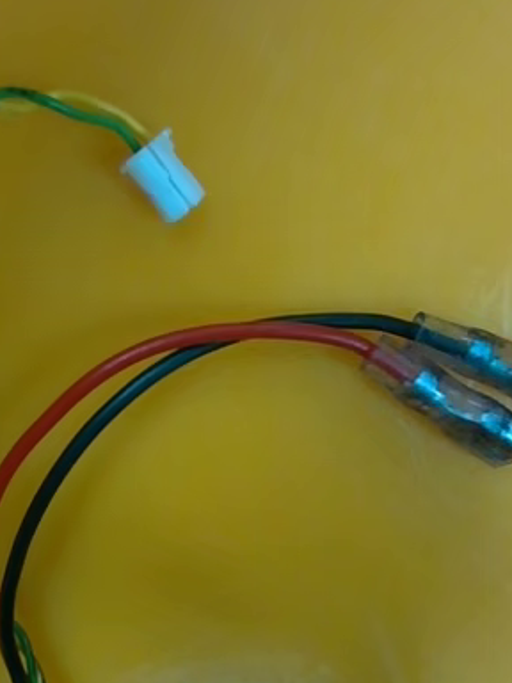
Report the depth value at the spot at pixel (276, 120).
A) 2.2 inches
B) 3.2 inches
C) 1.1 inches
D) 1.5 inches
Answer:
B)
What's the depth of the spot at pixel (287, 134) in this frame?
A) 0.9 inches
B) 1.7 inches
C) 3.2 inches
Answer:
C)
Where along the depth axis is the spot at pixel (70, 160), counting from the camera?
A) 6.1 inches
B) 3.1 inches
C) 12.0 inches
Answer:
B)
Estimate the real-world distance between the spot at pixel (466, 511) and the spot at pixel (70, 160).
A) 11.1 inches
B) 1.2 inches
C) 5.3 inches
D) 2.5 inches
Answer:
D)
